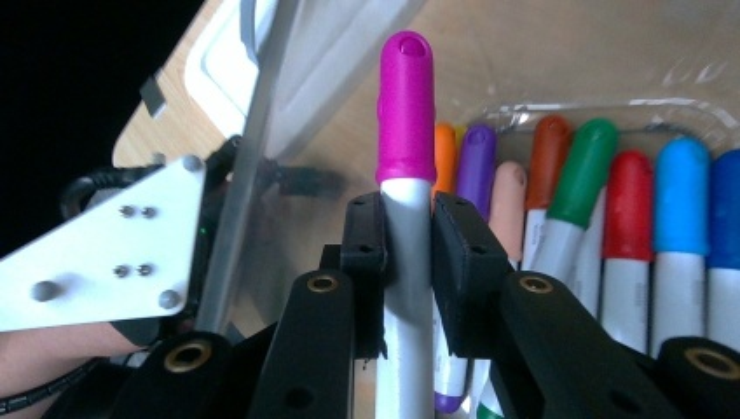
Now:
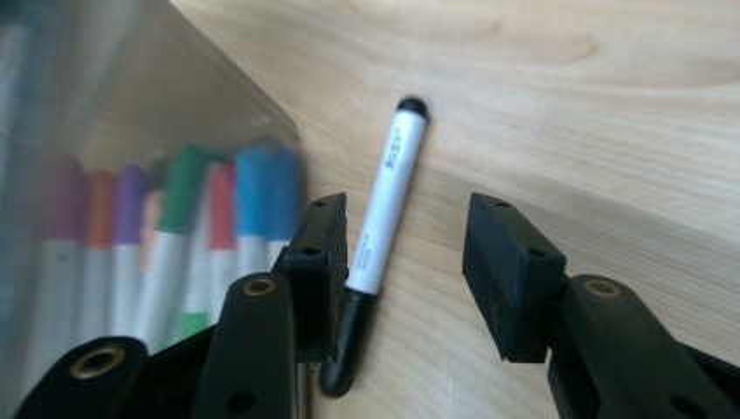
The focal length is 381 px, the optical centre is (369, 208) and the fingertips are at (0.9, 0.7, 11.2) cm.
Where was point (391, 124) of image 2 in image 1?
out of view
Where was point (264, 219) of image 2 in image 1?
[709, 234]
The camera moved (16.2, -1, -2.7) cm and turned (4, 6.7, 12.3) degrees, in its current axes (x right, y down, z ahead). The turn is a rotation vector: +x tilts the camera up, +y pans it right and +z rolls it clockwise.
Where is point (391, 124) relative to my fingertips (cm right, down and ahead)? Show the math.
Same point in image 1: out of view, so can't triangulate
Depth ~ 17.1 cm
Right of the camera = (x - centre x) * depth / focal length = (391 - 369) * 17.1 / 381 = 1.0 cm
Down from the camera = (y - centre y) * depth / focal length = (124 - 208) * 17.1 / 381 = -3.8 cm
Offset = (right, down, depth) - fingertips = (1.0, -3.8, 17.1) - (0.9, 0.7, 11.2) = (0.1, -4.5, 5.9) cm
Would the fingertips close on that exact spot? no
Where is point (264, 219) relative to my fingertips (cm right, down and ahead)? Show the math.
Same point in image 1: (709, 234)
Lens distortion: small
Corrected for the turn = (709, 234) rotated by (-4, -6.7, -12.3) degrees = (637, 195)
Shift in x = 637 - 264 = 373 px
Pixels from centre = 637 - 369 = 268 px
Depth = (focal length * move right - pixels from centre * move ahead) / shift = (381 * 16.2 - 268 * (-2.7)) / 373 = (6172.2 - (-723.6)) / 373 = 6895.8 / 373 = 18.5 cm
Right of the camera = (x - centre x) * depth / focal length = (264 - 369) * 18.5 / 381 = -5.1 cm
Down from the camera = (y - centre y) * depth / focal length = (219 - 208) * 18.5 / 381 = 0.5 cm
Offset = (right, down, depth) - fingertips = (-5.1, 0.5, 18.5) - (0.9, 0.7, 11.2) = (-6.0, -0.2, 7.3) cm
Would the fingertips close on that exact spot? no
